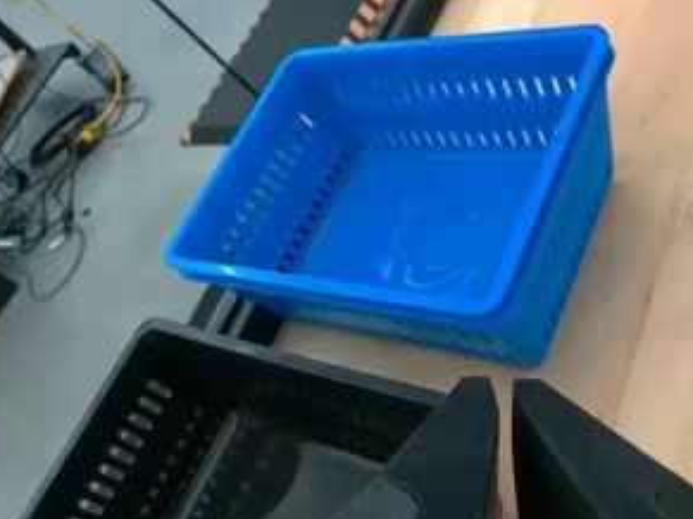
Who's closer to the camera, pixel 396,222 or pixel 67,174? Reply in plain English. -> Pixel 396,222 sits closer.
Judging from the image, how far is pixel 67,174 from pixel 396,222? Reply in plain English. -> About 7.4 ft apart.
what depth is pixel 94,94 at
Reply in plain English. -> 8.5 ft, roughly.
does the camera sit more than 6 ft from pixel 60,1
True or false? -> true
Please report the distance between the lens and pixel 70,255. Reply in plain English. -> The camera is 7.1 ft from pixel 70,255.
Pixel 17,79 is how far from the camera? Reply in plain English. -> It's about 8.7 ft away.
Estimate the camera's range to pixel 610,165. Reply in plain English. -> 0.9 ft, roughly.
